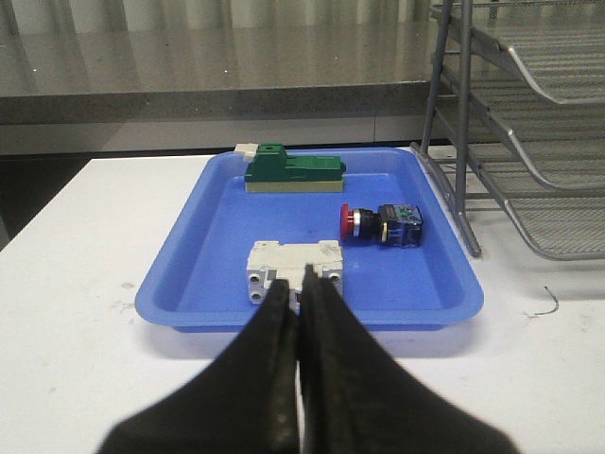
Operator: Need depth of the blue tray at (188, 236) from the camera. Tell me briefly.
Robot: The z-distance from the camera to the blue tray at (188, 236) is 0.443 metres.
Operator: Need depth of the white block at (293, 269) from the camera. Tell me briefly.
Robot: The z-distance from the camera to the white block at (293, 269) is 0.366 metres.
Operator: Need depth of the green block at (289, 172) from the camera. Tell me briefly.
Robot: The z-distance from the camera to the green block at (289, 172) is 0.548 metres.
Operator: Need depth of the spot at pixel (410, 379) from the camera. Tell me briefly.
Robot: The z-distance from the camera to the spot at pixel (410, 379) is 0.075 metres.
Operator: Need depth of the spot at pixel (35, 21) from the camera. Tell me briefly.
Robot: The z-distance from the camera to the spot at pixel (35, 21) is 1.166 metres.
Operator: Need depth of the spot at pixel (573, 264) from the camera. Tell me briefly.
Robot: The z-distance from the camera to the spot at pixel (573, 264) is 0.419 metres.
